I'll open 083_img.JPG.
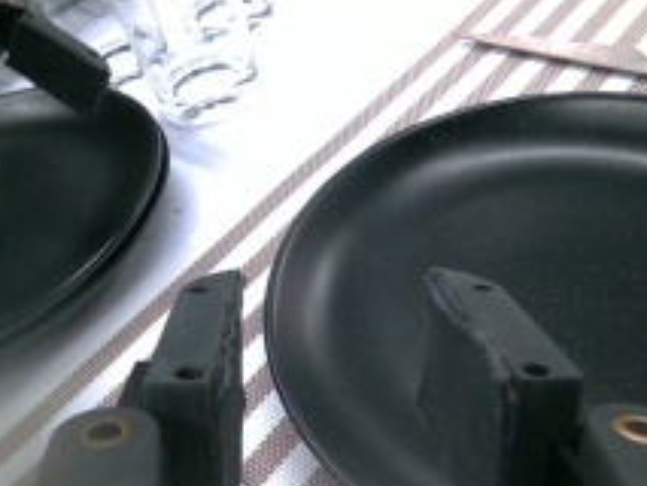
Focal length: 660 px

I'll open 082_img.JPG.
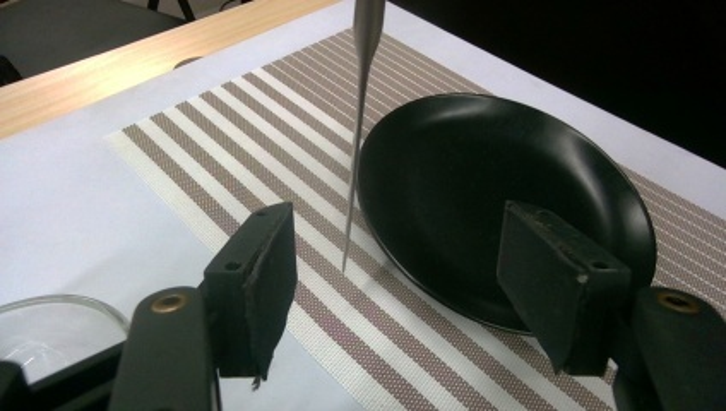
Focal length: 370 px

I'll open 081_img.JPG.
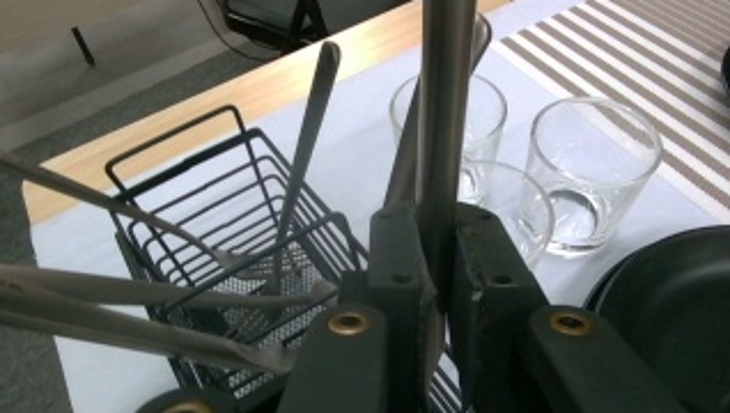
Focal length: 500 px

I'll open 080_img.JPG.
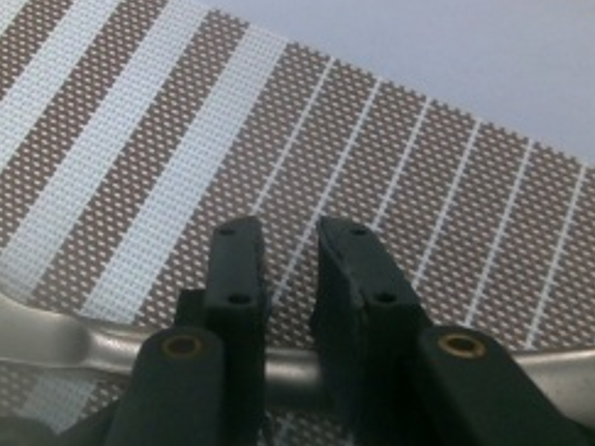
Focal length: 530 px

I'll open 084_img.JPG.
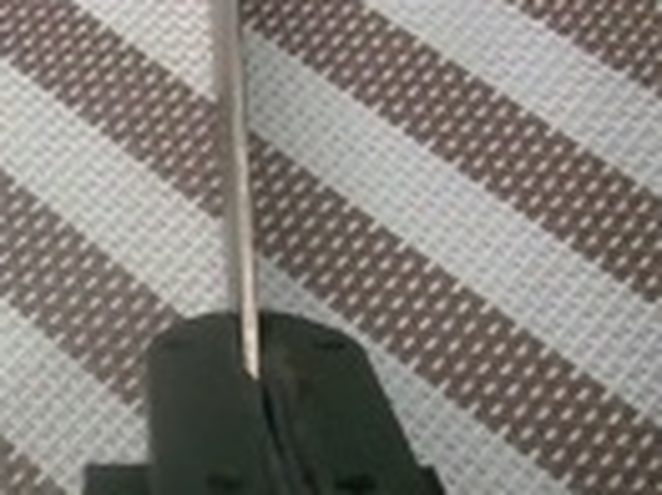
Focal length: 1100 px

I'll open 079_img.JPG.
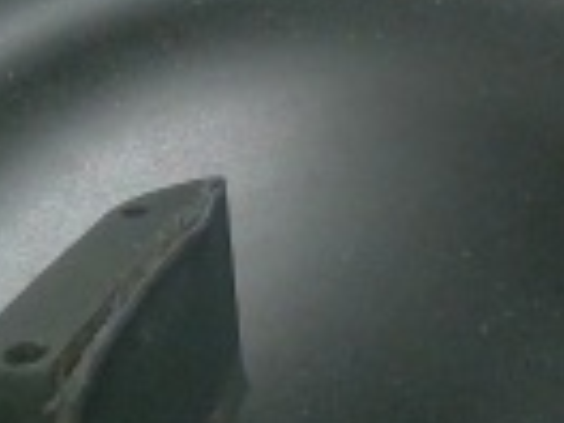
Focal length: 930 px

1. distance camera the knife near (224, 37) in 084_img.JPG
Somewhere near 132 mm.
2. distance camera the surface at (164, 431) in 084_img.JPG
Close to 81 mm.
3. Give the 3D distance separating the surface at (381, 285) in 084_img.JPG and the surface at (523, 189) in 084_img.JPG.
approx 20 mm
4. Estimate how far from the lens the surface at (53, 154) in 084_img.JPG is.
Looks like 126 mm.
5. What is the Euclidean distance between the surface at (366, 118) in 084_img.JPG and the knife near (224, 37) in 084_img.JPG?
The distance is about 19 mm.
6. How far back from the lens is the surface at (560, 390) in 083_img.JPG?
About 77 mm.
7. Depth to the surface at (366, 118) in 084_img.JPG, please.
132 mm or so.
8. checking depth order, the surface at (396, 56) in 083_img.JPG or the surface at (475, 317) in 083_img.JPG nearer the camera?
The surface at (475, 317) in 083_img.JPG is nearer.
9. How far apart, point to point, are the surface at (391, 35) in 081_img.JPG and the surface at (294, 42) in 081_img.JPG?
I get 445 mm.
